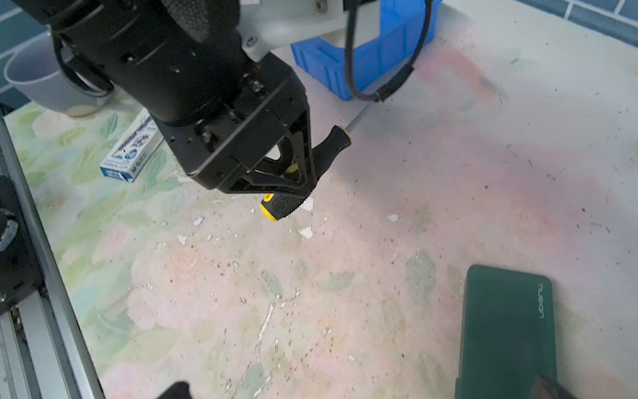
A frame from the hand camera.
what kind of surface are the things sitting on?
a table with a faded floral pattern
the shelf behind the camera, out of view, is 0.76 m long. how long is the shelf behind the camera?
0.76 m
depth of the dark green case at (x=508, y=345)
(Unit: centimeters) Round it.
25 centimeters.
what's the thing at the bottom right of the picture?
a dark green case
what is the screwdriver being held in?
the black robot gripper
